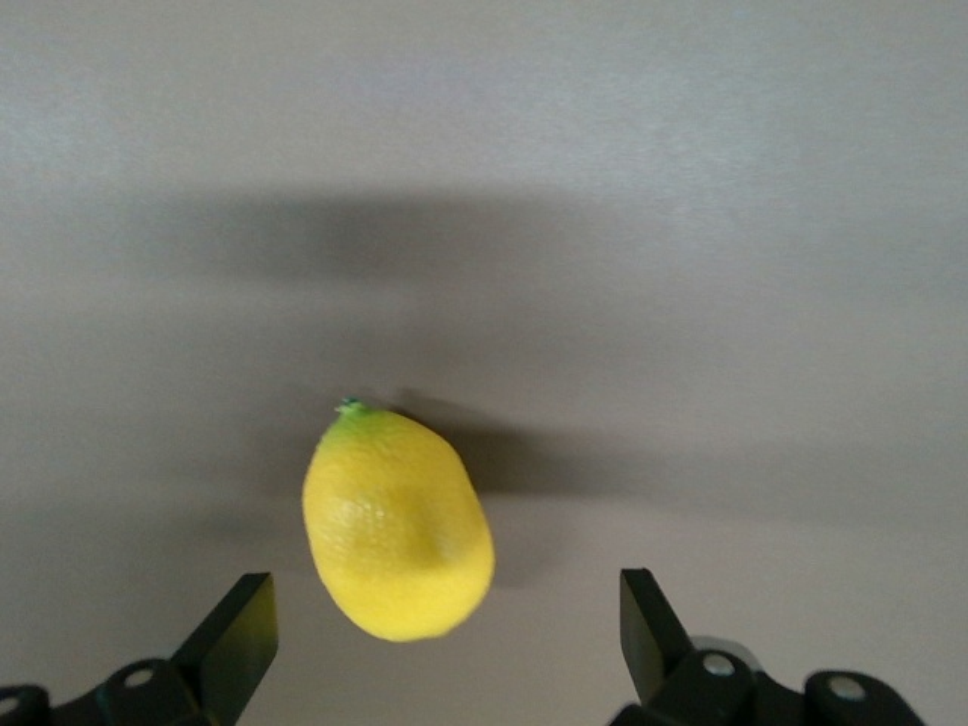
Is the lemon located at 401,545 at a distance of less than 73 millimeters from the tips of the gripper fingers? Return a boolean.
true
